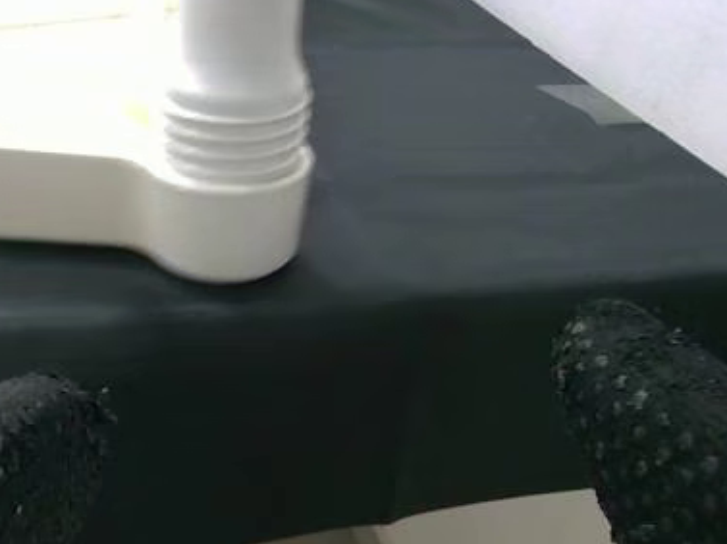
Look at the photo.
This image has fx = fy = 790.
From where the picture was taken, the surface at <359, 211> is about 31.2 cm away.
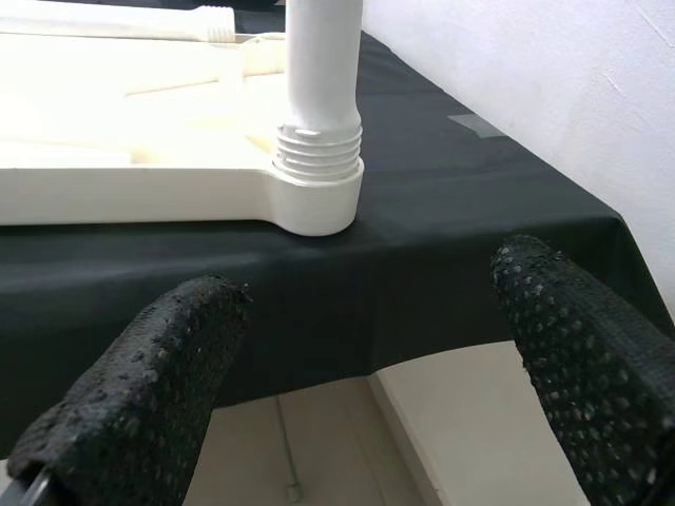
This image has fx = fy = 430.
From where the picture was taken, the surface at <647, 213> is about 34.9 cm away.
